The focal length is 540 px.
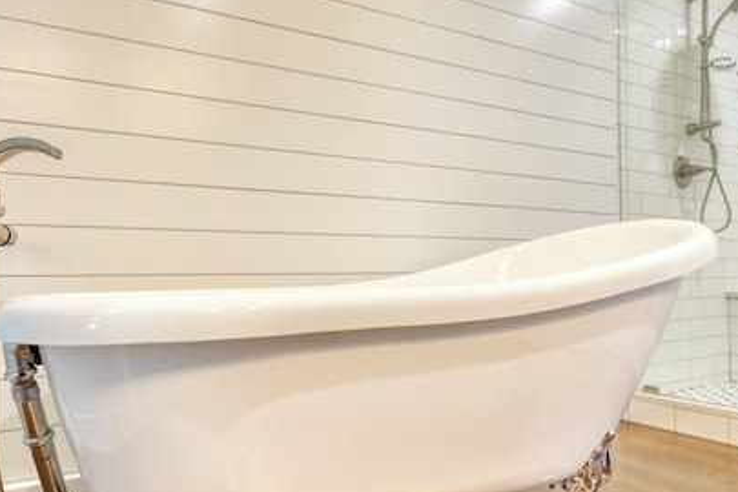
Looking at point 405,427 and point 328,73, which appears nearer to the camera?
point 405,427

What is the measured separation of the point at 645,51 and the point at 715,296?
1191 millimetres

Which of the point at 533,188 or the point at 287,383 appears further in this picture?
the point at 533,188

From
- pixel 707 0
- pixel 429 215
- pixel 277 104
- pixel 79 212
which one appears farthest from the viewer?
pixel 707 0

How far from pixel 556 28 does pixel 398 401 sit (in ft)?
6.36

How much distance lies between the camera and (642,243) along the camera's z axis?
1327 mm

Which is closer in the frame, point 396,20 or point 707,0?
point 396,20

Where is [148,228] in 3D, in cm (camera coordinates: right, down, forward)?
(-56, -4, 132)

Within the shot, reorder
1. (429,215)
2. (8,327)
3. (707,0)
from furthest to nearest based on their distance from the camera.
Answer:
(707,0), (429,215), (8,327)

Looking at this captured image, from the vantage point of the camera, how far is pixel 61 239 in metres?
1.21

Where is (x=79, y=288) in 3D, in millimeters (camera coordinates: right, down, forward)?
(-690, 103, 1222)

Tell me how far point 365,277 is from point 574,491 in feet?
2.71

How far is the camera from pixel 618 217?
2.37 metres

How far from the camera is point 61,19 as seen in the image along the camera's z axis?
1256 mm

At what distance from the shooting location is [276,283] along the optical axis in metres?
1.48

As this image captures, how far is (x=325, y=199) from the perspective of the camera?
1605mm

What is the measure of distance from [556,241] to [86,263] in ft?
4.01

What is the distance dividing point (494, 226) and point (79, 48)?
1.41 meters

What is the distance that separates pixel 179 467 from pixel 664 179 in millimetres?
2519

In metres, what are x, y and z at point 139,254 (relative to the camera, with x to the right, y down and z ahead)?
(-0.58, 0.02, 1.30)

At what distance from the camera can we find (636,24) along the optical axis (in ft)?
8.36

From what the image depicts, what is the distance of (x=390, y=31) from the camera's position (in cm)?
180

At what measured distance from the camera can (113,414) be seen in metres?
0.65
